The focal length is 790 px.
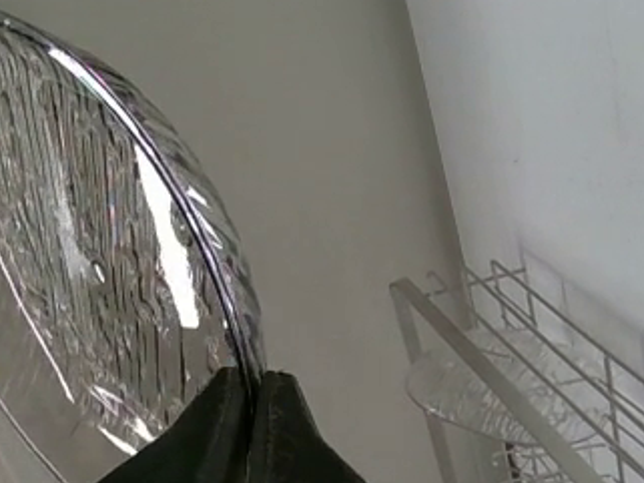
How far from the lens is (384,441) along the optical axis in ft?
3.006

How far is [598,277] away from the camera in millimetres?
549

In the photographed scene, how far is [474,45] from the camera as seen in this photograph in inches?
24.20

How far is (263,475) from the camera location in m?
0.089

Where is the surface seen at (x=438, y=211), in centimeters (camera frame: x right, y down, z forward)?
(12.1, -3.0, 83.6)

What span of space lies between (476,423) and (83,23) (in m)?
0.462

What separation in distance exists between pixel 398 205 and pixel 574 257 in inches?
10.57

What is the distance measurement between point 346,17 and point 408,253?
0.251 metres

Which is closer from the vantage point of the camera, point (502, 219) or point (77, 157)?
point (77, 157)

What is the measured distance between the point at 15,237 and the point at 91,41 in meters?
0.527

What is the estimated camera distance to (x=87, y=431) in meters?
0.204

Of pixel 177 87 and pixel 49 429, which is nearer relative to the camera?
pixel 49 429

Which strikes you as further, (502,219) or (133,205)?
(502,219)

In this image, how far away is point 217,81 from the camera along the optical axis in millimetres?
727

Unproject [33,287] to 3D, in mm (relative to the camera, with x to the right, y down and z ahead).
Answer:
(-76, 12, 203)

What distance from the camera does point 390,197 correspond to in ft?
2.671

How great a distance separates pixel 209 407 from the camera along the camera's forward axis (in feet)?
0.378

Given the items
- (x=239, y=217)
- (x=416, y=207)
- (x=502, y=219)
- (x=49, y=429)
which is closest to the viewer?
(x=49, y=429)

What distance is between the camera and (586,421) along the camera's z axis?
59.1 cm

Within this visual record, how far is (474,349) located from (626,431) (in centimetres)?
12.8

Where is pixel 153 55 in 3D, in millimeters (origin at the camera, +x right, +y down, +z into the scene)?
(-149, -164, 703)

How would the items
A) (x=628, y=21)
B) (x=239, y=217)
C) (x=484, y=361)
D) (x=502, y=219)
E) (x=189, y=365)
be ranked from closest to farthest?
(x=189, y=365) → (x=628, y=21) → (x=484, y=361) → (x=502, y=219) → (x=239, y=217)

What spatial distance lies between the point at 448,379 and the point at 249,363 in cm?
44.9
